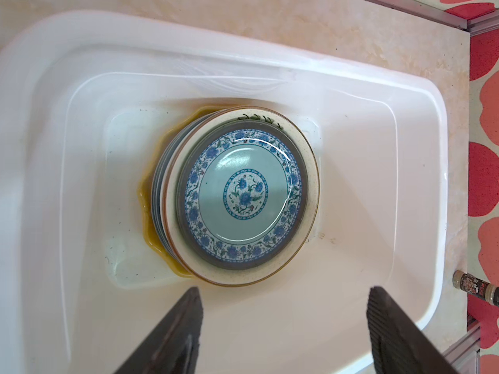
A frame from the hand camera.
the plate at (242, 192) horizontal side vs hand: Left.
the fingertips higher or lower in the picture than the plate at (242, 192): Lower.
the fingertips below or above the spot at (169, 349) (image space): Above.
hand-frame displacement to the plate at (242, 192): 5.0 cm left, 8.3 cm down, 17.7 cm forward.
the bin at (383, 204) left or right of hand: Right.
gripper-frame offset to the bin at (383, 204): 11.6 cm right, 11.1 cm down, 19.2 cm forward.
